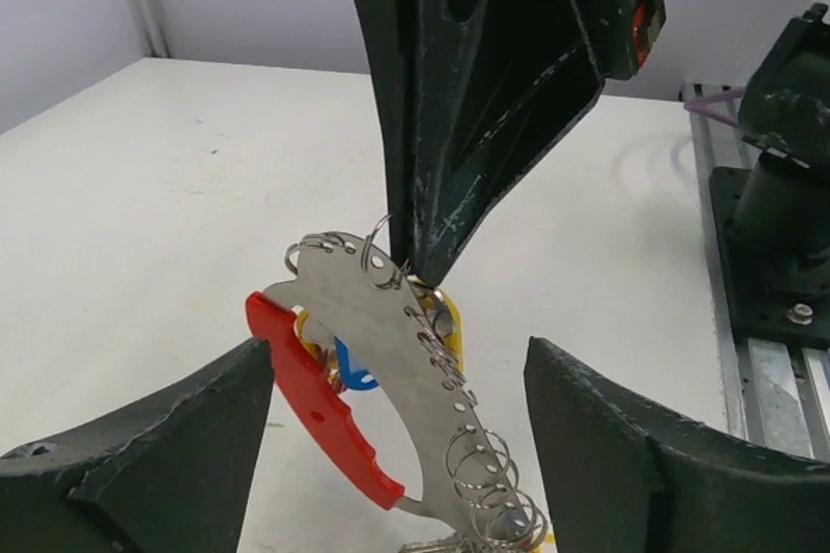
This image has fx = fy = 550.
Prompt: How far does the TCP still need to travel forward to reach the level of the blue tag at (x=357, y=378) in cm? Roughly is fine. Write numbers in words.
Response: two centimetres

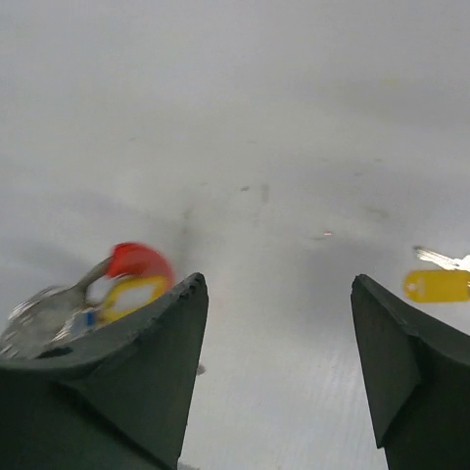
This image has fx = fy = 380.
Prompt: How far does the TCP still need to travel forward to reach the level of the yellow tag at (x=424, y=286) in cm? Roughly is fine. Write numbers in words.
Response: six centimetres

